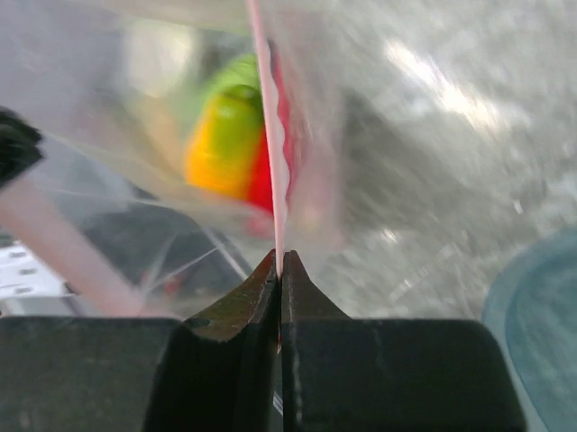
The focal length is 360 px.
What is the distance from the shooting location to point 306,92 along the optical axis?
369 millimetres

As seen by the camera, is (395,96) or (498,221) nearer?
(498,221)

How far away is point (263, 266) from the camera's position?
12.0 centimetres

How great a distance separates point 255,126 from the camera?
0.28 m

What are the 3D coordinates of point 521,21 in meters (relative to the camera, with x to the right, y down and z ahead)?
(0.183, -0.157, 0.283)

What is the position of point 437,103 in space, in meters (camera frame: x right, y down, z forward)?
(0.129, -0.101, 0.319)

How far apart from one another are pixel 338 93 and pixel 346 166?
0.248 ft

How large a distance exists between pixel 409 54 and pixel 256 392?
340mm

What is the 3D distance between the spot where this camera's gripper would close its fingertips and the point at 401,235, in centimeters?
22.4

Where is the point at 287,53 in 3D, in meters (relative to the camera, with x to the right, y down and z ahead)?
(-0.009, -0.170, 0.373)

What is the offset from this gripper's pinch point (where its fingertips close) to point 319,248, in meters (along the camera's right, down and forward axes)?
(0.031, 0.019, 0.235)

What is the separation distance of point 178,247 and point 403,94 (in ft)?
1.06

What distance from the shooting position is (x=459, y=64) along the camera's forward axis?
0.31 metres

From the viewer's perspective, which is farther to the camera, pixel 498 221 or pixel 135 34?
pixel 135 34

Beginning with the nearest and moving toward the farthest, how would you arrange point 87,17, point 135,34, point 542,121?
1. point 542,121
2. point 135,34
3. point 87,17

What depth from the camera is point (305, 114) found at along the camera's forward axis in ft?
1.20

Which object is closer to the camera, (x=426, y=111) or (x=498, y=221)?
(x=498, y=221)

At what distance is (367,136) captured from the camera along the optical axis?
35.4 cm

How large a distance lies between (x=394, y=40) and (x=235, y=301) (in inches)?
12.85

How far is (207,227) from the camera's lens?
1.488ft

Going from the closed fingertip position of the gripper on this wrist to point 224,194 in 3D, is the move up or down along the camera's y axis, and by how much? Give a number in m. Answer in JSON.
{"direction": "up", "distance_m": 0.034}

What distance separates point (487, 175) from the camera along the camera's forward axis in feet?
1.00

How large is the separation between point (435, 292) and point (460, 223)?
0.07 metres

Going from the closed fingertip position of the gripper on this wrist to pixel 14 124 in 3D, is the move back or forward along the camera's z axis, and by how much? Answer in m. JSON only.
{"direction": "back", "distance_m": 0.051}

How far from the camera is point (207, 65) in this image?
41.4 centimetres

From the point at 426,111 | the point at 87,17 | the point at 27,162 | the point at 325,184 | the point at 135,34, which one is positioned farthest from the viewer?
the point at 87,17

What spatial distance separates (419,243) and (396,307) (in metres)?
0.07
